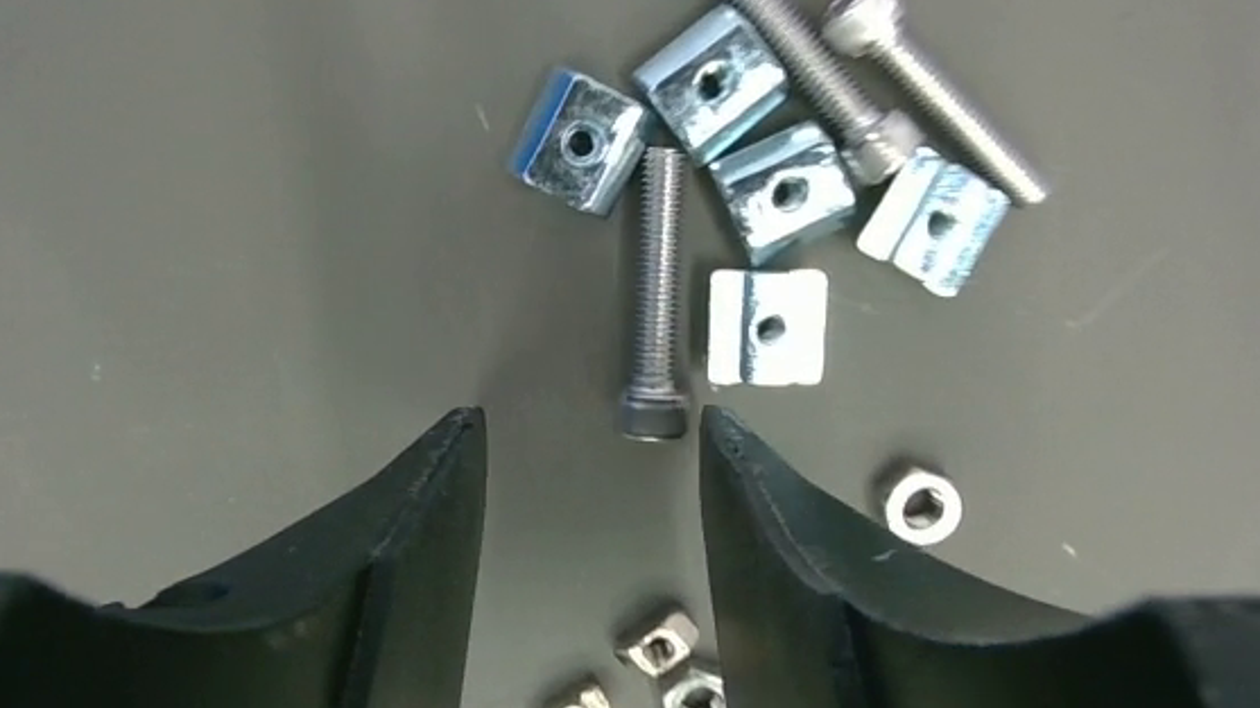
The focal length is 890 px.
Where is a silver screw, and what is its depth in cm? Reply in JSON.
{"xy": [860, 21], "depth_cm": 13.9}
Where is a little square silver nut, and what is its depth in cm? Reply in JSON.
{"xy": [715, 78], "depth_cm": 14.6}
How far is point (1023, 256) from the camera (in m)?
0.155
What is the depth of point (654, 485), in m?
0.159
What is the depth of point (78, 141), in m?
0.144
